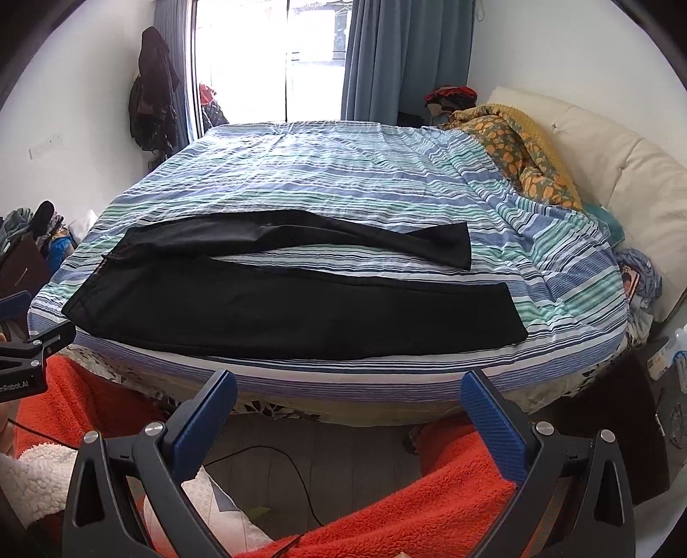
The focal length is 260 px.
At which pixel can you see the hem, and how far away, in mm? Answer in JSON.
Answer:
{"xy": [464, 249], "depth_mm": 479}

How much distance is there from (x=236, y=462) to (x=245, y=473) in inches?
1.68

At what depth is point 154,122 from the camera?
1571mm

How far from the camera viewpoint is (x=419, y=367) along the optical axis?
0.343 meters

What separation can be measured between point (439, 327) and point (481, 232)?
1.210 ft

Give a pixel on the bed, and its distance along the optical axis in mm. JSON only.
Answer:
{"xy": [344, 382], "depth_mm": 335}

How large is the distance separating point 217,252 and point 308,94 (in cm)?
254.9

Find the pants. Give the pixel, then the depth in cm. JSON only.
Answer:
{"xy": [301, 309], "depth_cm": 39.2}

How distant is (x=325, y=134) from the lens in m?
1.304

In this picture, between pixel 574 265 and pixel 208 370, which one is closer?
pixel 208 370

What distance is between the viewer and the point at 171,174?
2.820ft

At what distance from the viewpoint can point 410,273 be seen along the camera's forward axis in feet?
1.544

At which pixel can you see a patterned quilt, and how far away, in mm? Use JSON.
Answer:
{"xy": [515, 150], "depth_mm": 824}

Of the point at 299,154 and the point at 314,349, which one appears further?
the point at 299,154

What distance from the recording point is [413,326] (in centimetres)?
38.3

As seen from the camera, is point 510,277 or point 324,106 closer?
point 510,277

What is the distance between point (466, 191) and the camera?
0.803 m

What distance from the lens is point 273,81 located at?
208.4 cm

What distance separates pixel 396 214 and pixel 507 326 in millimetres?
402

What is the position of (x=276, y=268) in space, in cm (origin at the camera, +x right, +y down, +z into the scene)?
(-12.2, -4.5, 45.1)

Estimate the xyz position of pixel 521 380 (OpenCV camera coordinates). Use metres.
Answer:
(0.282, 0.138, 0.344)
